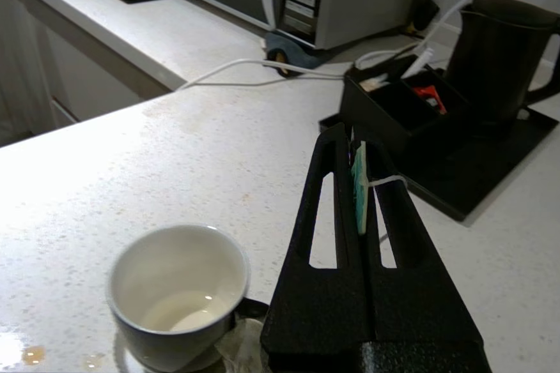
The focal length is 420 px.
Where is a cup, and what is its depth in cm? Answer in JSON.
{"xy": [179, 273], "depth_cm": 31.6}
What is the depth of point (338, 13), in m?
0.761
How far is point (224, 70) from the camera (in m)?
0.729
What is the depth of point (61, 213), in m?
0.430
